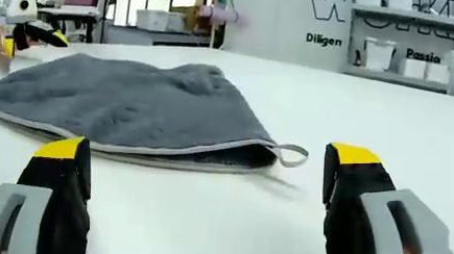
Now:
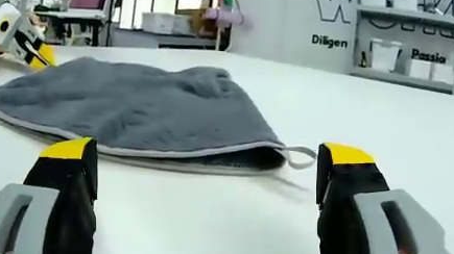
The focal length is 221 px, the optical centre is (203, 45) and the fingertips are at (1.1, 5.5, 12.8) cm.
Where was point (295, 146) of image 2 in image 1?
[287, 144]
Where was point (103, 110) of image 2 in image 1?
[95, 107]
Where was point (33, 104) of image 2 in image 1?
[27, 100]
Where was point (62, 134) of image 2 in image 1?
[54, 131]
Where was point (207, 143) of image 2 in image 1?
[198, 140]
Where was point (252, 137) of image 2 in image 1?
[243, 135]
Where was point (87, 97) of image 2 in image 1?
[79, 93]
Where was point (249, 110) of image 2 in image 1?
[241, 108]
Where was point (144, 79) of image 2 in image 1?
[137, 76]
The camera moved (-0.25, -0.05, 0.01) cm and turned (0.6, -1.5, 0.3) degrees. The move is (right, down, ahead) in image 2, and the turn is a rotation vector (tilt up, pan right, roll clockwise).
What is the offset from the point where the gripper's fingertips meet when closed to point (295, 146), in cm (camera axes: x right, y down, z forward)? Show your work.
In image 1: (287, 144)
Lens distortion: too large to triangulate
Depth by eye: about 16.4 cm
Right of the camera: about 7.9 cm
Down from the camera: about 8.7 cm
From the fingertips = (right, down, depth) - fingertips = (7.9, 8.7, 16.4) - (1.1, 5.5, 12.8) = (6.8, 3.2, 3.6) cm
Is that point where the fingertips would close? no
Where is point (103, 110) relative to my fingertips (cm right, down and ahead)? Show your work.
In image 1: (95, 107)
Lens distortion: too large to triangulate
Depth by eye: about 21.7 cm
Right of the camera: about -10.9 cm
Down from the camera: about 7.2 cm
From the fingertips = (right, down, depth) - fingertips = (-10.9, 7.2, 21.7) - (1.1, 5.5, 12.8) = (-12.0, 1.7, 8.9) cm
Is that point where the fingertips would close? no
